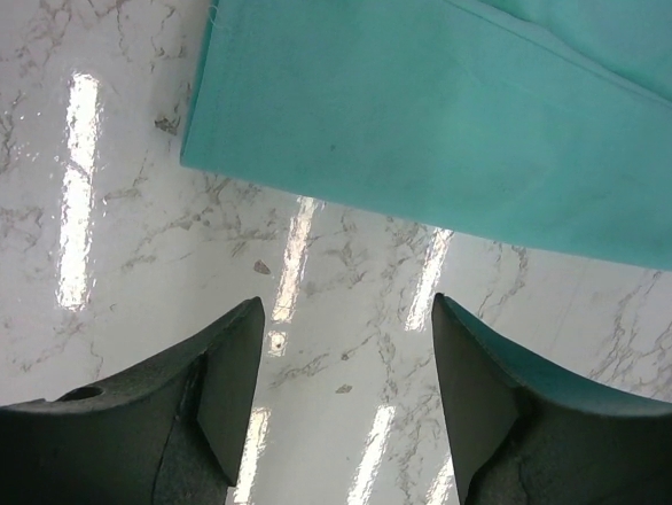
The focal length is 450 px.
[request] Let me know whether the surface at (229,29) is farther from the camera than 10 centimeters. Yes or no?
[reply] yes
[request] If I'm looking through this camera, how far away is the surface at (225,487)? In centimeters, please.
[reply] 10.7 centimeters
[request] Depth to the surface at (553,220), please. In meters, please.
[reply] 0.296 meters
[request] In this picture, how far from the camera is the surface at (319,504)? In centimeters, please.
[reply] 32.3 centimeters
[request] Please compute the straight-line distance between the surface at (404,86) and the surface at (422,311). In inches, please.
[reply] 5.5 inches
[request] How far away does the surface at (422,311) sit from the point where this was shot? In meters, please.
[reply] 0.290 meters
